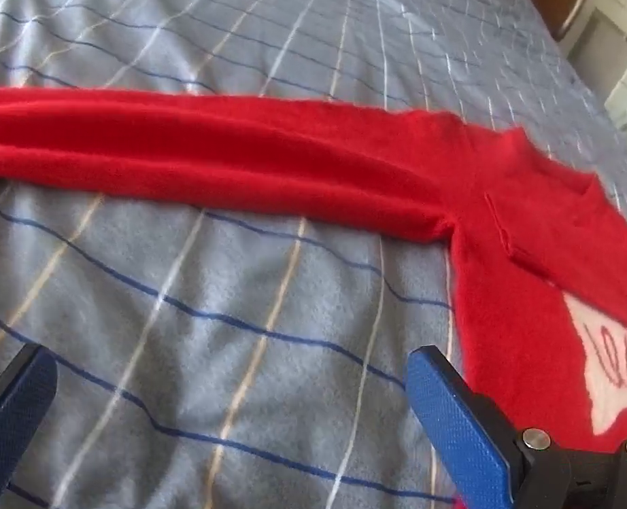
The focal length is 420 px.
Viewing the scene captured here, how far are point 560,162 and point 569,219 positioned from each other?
128 mm

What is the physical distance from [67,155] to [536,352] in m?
0.276

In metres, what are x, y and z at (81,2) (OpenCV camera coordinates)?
(-0.187, -0.215, 0.266)

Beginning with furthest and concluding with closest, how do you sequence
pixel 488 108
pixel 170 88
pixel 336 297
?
pixel 488 108 → pixel 170 88 → pixel 336 297

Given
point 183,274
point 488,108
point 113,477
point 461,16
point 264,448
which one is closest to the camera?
point 113,477

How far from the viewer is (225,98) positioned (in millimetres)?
243

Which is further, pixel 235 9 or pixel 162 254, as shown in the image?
pixel 235 9

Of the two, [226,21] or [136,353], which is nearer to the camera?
[136,353]

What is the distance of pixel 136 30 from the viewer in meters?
0.269

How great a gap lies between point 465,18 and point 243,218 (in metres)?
0.904

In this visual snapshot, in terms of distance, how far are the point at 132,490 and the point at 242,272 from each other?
10.4cm

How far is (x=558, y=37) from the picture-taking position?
1.460 m

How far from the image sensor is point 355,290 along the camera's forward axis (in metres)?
0.202

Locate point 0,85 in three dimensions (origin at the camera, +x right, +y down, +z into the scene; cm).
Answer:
(-18.8, -10.4, 18.8)

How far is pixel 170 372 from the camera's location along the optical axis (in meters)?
0.148

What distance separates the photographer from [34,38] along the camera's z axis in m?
0.216

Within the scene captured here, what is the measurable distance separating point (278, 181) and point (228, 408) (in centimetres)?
11.4

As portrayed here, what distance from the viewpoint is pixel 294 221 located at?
0.212 meters

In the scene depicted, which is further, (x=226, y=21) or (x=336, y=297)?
(x=226, y=21)

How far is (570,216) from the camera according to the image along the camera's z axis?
36.3 cm

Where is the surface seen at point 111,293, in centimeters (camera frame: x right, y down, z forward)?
(-8.0, 1.7, 15.4)

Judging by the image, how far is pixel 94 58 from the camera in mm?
232

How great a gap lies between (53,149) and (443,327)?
0.220 metres
